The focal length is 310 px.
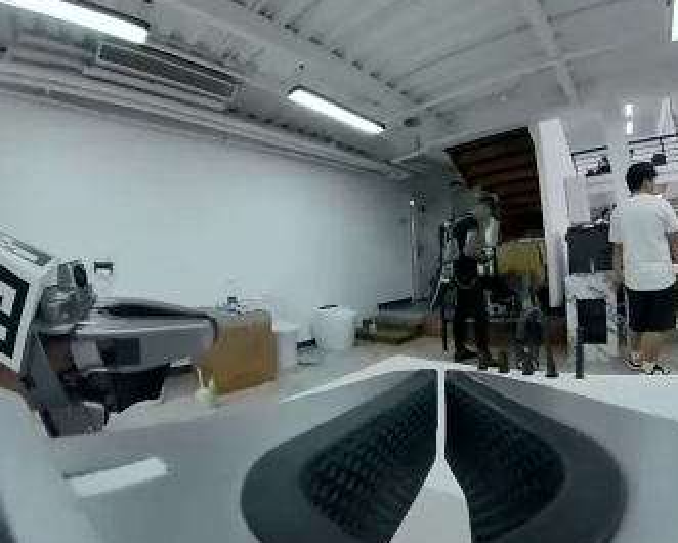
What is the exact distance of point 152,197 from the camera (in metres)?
3.01

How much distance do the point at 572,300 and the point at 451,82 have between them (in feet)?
7.89

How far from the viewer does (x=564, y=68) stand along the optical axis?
1.78m

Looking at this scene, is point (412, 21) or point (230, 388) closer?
point (412, 21)

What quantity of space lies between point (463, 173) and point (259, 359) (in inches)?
141.24

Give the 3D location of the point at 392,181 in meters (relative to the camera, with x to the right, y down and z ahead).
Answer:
(0.848, -1.502, 5.045)

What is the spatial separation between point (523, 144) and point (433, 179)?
210.0 cm

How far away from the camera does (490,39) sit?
1847mm

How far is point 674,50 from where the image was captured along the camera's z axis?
1.23 m

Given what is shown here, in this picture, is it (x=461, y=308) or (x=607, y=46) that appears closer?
(x=607, y=46)

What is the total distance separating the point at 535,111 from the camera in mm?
2542

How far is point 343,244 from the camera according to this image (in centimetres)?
444.2

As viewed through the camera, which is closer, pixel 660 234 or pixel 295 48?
pixel 660 234

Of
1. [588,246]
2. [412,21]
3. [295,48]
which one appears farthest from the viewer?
[588,246]

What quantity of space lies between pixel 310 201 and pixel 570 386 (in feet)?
12.13

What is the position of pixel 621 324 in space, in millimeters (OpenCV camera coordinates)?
(2330, 581, 1962)

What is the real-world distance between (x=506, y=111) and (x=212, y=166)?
10.929 feet

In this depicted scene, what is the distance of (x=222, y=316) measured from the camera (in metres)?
2.72

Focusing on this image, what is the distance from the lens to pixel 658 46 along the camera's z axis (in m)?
1.27

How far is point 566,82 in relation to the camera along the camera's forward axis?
195.7 cm

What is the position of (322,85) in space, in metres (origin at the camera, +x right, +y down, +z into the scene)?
(-0.250, -1.783, 2.774)

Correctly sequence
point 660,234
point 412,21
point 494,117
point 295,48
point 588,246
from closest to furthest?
point 660,234
point 412,21
point 295,48
point 588,246
point 494,117

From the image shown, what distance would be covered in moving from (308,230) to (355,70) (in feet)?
6.96
